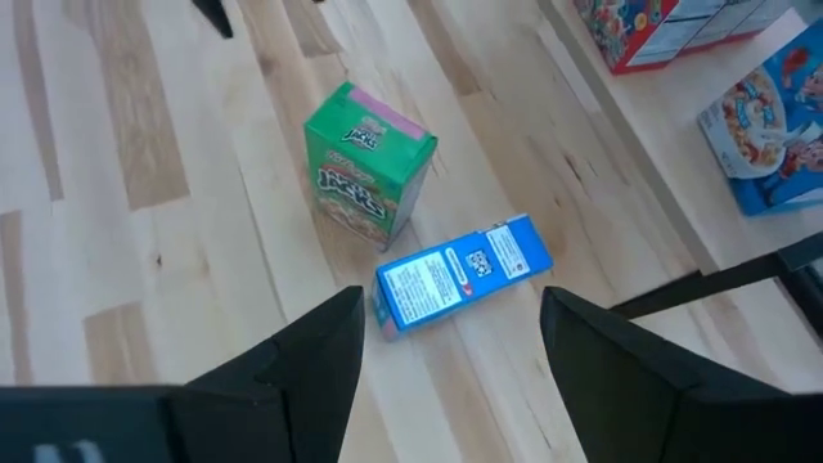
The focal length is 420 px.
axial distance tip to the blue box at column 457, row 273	15.7 cm
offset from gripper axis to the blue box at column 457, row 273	right 1.7 cm / down 6.7 cm
